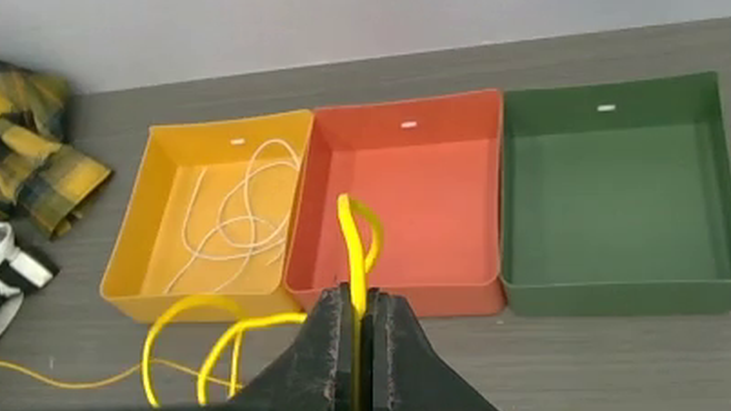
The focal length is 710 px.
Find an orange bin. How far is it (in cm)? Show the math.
Pixel: (419, 160)
Edge pixels: (296, 204), (498, 202)
Size in the image = √((498 − 296)² + (204 − 202)²) = 202 px
True size ≈ 18.7 cm
Depth = focal length × true size / size in the image = 710 × 18.7 / 202 = 65.7 cm
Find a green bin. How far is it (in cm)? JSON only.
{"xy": [620, 210], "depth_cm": 62.5}
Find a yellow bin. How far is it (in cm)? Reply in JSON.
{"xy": [211, 200], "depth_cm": 75.3}
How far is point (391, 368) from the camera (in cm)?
9.9
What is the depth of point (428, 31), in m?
0.770
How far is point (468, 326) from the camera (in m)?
0.605
